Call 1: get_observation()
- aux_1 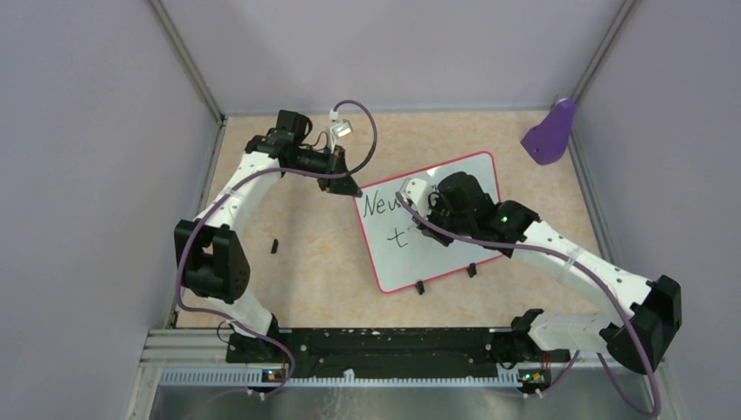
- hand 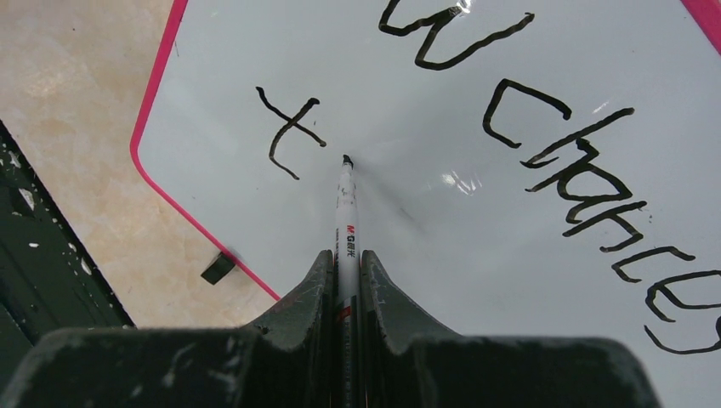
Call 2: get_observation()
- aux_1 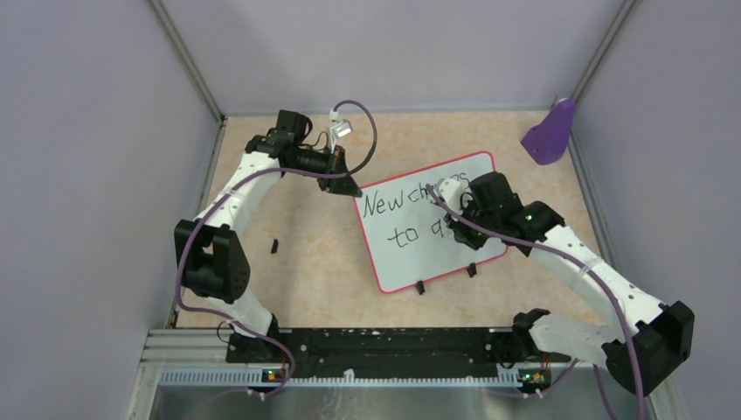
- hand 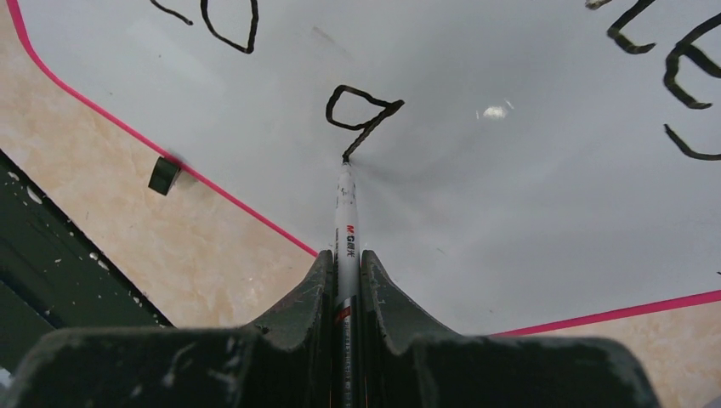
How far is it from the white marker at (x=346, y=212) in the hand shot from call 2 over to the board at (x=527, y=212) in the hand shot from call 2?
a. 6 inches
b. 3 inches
b
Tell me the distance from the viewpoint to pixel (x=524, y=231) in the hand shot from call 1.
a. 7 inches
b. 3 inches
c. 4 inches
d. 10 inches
a
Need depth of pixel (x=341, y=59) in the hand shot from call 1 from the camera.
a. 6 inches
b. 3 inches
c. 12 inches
a
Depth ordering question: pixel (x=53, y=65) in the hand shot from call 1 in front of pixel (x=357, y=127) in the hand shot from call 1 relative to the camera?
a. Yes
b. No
b
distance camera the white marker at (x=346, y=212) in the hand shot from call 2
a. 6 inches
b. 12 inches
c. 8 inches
a
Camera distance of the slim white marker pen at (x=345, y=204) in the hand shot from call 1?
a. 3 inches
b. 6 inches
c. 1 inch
b
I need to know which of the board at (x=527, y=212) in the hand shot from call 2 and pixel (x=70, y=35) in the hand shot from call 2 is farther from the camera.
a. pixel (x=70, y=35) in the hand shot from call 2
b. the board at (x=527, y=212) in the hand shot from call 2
a
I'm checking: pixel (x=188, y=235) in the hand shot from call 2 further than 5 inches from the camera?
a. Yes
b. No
a
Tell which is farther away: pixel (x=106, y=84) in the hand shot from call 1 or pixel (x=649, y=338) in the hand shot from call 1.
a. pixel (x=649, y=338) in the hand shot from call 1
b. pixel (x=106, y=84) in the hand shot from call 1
b
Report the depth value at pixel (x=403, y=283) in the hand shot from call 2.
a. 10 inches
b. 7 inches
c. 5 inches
a
